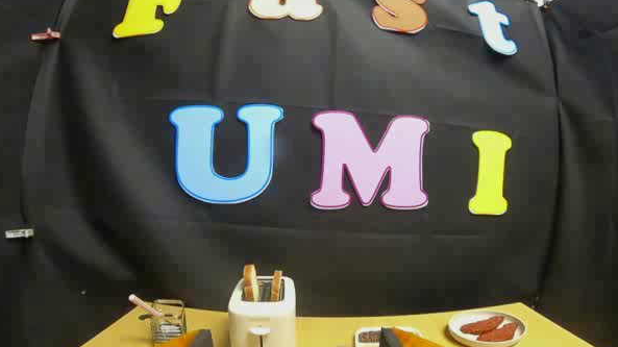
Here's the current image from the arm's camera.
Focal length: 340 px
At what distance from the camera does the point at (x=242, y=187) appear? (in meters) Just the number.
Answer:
0.908
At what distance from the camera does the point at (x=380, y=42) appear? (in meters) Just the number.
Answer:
0.965
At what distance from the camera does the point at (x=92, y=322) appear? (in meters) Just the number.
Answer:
0.804
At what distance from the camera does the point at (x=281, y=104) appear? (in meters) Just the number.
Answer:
0.927
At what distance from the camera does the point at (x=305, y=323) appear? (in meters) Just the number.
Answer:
0.772
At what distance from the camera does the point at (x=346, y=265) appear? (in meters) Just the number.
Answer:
0.930
